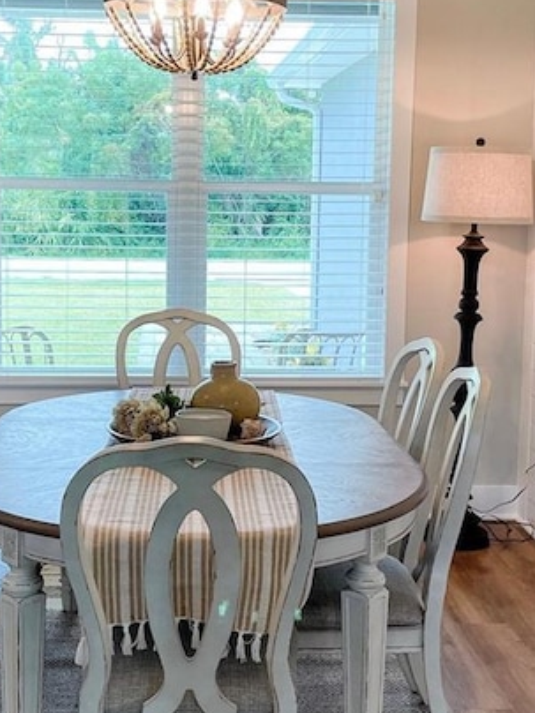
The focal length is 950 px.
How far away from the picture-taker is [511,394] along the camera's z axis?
13.3 feet

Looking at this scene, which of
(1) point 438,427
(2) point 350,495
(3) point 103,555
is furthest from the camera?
(1) point 438,427

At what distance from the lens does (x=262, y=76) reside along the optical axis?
12.3ft

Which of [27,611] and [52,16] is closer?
[27,611]

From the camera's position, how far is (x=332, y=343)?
13.0 ft

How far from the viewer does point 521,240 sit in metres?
3.98

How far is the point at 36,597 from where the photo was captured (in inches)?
75.2

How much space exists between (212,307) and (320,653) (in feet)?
6.41

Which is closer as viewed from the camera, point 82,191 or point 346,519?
point 346,519

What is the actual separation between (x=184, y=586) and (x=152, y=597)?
76 millimetres

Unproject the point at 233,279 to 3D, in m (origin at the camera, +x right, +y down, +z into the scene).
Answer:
(-0.14, -0.32, 3.88)

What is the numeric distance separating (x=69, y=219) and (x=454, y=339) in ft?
5.47

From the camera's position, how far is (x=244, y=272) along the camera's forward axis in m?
3.88

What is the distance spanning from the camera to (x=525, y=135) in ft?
12.8

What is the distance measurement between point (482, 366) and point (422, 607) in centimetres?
196

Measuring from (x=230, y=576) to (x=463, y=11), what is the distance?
2878 millimetres

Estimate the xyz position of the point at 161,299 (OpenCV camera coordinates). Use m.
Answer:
(-0.43, -0.24, 3.85)

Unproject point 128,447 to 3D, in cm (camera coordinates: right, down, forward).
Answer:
(-23, 15, 157)

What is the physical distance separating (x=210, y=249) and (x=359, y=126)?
78cm

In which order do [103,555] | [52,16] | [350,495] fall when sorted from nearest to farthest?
1. [103,555]
2. [350,495]
3. [52,16]

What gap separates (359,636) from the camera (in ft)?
6.58

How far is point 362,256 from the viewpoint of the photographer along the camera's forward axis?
3.92 m

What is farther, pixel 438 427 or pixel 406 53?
pixel 406 53
